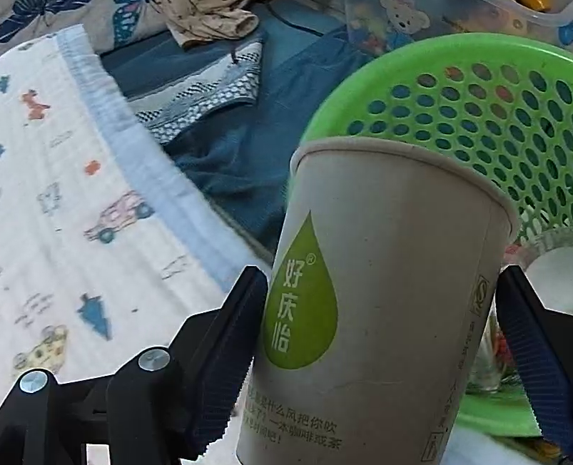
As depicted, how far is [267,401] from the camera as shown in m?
0.096

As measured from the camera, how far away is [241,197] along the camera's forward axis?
0.642m

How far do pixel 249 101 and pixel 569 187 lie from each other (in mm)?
539

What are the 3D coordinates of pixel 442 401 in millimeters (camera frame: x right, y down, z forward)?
(33, 40, 90)

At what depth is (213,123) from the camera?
28.32 inches

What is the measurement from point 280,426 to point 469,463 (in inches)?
5.62

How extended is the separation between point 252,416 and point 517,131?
0.332m

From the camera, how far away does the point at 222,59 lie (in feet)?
2.614

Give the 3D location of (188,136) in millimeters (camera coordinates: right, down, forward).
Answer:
(-166, -153, 711)

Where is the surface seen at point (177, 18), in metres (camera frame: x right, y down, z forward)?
(-0.253, -0.443, 0.846)

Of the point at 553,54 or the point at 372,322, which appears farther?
the point at 553,54

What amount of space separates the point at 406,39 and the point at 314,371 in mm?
721

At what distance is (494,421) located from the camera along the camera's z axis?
17.2cm

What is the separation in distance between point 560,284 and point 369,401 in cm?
30.7

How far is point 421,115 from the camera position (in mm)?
321

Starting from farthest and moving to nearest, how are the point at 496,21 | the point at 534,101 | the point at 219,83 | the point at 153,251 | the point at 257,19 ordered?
the point at 257,19, the point at 219,83, the point at 496,21, the point at 534,101, the point at 153,251

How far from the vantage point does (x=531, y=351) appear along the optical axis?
0.082 meters

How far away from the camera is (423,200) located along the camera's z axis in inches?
3.49

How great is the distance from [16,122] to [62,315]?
19.9 cm

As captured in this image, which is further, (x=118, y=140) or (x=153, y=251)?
(x=118, y=140)

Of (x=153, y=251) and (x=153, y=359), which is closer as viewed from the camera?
(x=153, y=359)

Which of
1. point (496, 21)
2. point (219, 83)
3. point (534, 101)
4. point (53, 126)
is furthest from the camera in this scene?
point (219, 83)

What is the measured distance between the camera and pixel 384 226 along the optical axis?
0.089 meters
